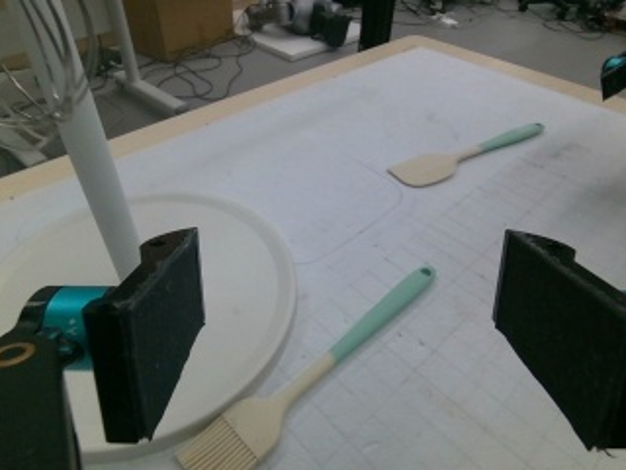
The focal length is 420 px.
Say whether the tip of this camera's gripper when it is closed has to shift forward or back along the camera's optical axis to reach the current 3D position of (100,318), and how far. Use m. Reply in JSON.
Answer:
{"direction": "back", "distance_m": 0.048}

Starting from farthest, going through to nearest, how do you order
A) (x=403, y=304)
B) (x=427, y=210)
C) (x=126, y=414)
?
(x=427, y=210)
(x=403, y=304)
(x=126, y=414)

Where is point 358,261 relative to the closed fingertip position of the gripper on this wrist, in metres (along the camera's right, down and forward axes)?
(0.025, 0.014, 0.205)

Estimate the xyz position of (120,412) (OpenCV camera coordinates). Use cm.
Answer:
(-3.2, 2.9, 6.9)

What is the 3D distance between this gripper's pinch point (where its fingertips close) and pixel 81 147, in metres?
0.154

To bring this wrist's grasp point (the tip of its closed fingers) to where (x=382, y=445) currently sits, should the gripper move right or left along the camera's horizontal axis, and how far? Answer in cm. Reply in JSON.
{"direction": "right", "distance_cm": 2.7}

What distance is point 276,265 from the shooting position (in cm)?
29.8

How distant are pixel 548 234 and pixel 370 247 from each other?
15.0 centimetres

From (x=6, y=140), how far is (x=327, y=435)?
167.6cm

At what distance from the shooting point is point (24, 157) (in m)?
1.365

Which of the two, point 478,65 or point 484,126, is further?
point 478,65

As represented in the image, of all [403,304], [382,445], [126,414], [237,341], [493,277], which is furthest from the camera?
[493,277]

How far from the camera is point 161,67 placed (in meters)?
2.109

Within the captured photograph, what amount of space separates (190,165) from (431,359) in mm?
278

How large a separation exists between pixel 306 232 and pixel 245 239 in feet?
0.167

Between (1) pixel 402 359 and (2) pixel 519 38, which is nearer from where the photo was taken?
(1) pixel 402 359

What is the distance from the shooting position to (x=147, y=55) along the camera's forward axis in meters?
2.209

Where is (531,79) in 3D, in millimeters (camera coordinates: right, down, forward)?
(323, -231, 628)

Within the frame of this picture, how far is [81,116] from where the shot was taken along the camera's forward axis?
0.621ft

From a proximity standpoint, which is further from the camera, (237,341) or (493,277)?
(493,277)

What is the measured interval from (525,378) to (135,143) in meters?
0.403

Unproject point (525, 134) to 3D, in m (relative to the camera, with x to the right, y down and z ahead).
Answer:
(0.230, -0.109, 0.460)

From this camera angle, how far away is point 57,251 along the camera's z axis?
0.299 m

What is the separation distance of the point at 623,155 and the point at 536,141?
8.6cm

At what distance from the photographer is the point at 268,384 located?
24.3 cm

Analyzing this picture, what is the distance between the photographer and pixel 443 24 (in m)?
2.780

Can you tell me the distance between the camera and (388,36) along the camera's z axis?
1.442m
